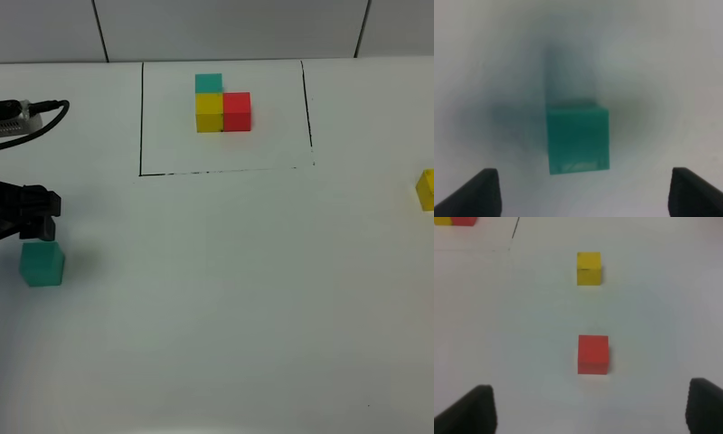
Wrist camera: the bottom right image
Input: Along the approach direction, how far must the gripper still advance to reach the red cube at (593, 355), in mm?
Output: 214mm
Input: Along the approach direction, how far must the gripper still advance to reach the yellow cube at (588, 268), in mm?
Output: 349mm
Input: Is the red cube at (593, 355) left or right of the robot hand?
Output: right
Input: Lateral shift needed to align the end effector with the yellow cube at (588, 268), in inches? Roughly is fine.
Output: 1in to the right
